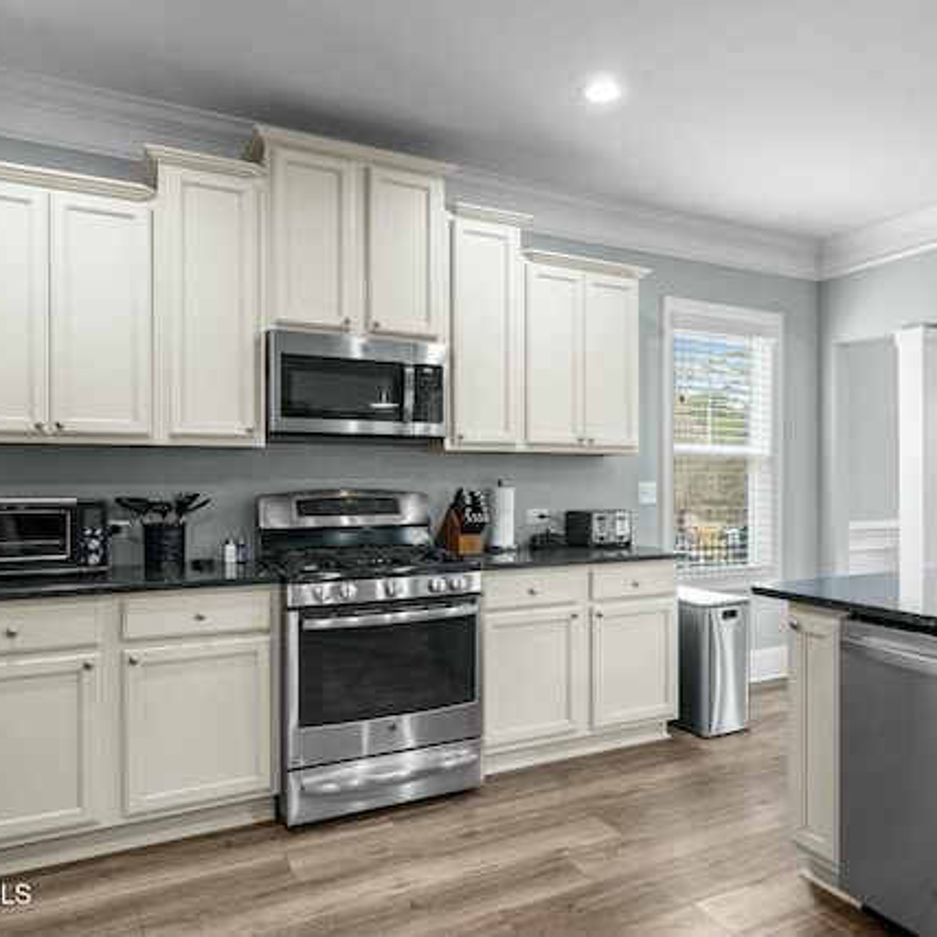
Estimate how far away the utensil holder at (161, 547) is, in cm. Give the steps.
Edge pixels: (164, 522), (164, 572)
Physical size ≈ 20.1 cm
Size in the image = 572 − 522 = 50 px
Focal length ≈ 790 px
Depth = focal length × physical size ÷ size in the image = 790 × 20.1 ÷ 50 = 317.6 cm
